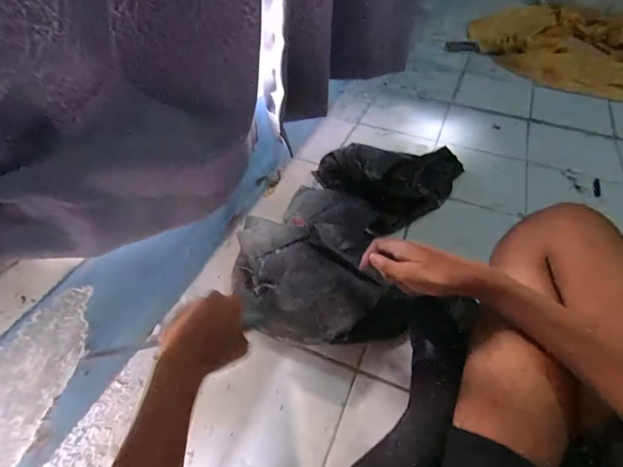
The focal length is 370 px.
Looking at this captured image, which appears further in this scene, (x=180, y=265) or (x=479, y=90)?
(x=479, y=90)

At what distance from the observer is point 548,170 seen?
32.44 inches

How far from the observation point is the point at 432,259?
413mm

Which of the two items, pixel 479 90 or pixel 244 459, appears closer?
pixel 244 459

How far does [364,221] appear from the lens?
0.702m

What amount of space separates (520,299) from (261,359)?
1.079 ft

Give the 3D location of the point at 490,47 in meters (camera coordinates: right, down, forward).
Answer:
(0.610, -0.633, 1.234)

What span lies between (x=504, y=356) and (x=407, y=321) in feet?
0.402

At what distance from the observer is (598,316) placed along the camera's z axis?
1.196 feet

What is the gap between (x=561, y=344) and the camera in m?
0.361

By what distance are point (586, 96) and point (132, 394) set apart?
136.2cm

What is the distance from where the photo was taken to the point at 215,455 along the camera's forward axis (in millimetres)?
447

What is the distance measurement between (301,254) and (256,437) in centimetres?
24.7

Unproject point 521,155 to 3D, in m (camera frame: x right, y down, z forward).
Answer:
(0.489, -0.182, 0.858)

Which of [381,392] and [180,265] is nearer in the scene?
[381,392]

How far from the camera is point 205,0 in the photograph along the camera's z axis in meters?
0.298

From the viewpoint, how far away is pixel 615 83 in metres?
1.148

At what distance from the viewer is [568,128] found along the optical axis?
0.956 m

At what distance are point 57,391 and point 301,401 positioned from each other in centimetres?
27.5

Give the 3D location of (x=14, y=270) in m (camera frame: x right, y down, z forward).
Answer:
(-0.252, 0.031, 0.321)

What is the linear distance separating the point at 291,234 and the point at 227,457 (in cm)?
30.8

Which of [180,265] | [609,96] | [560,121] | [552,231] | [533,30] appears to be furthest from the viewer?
[533,30]

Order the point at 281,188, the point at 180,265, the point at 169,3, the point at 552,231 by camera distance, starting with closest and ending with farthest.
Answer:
the point at 169,3
the point at 552,231
the point at 180,265
the point at 281,188
